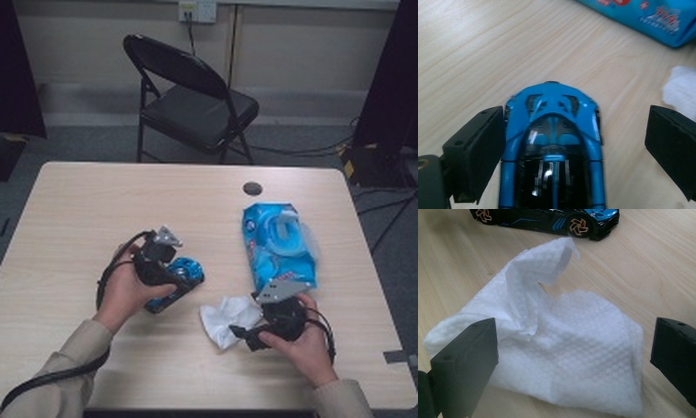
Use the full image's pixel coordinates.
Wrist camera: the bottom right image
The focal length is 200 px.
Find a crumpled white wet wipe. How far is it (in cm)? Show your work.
Location: (560, 344)
Edge pixels: (487, 284), (598, 411)
Size in the image = √((598 - 487)² + (411 - 284)²) = 169 px
Real size ≈ 9.3 cm
Depth = focal length · real size / size in the image = 200 · 9.3 / 169 = 11.0 cm
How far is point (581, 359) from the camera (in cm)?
11.4
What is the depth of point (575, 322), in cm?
12.4
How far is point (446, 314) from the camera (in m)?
0.140
